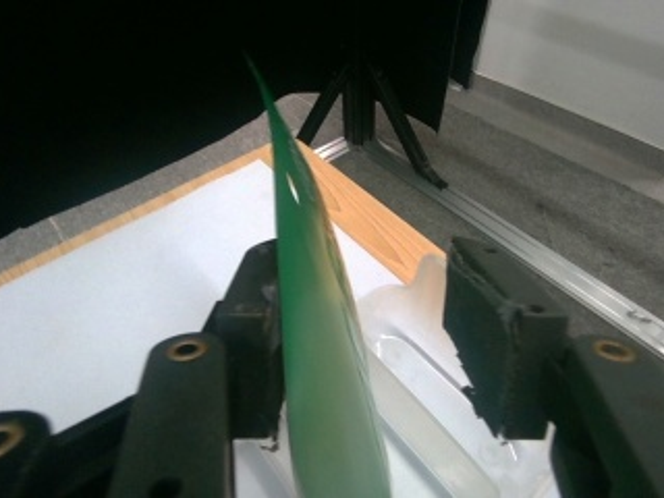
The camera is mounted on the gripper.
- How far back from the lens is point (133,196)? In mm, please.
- 1446 millimeters
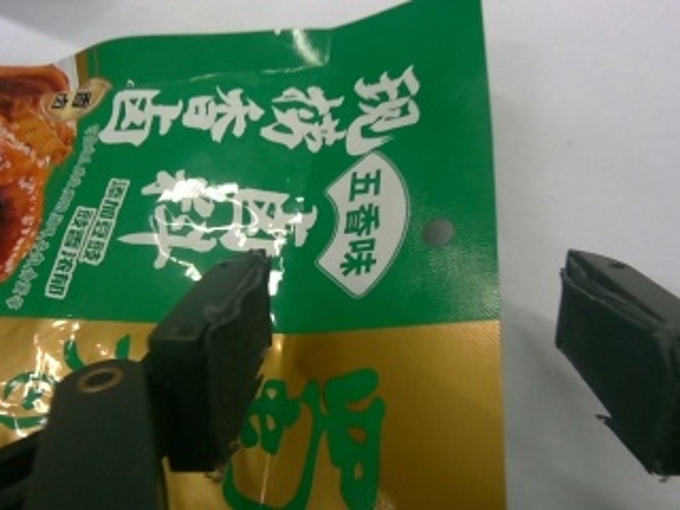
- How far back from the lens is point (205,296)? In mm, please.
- 79 millimeters
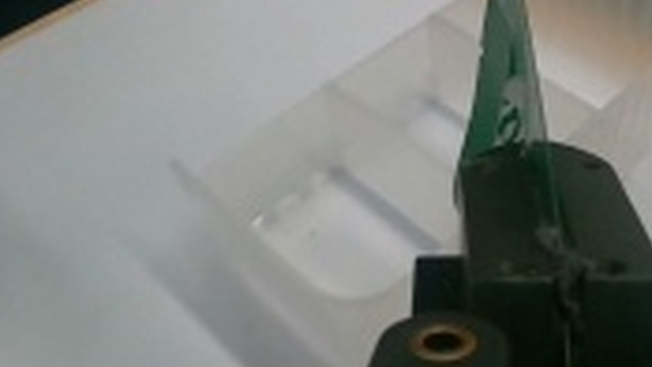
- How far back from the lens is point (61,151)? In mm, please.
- 515 millimeters
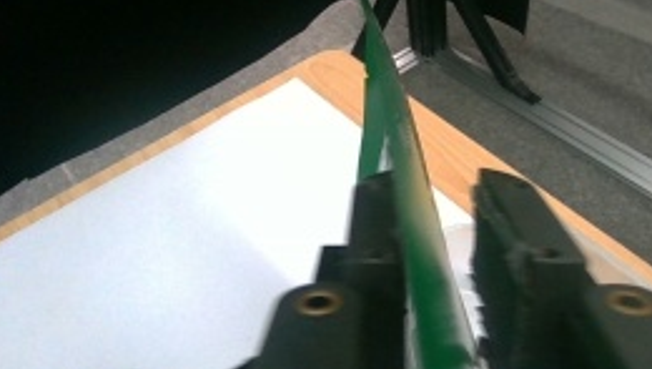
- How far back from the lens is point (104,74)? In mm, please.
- 1320 millimeters
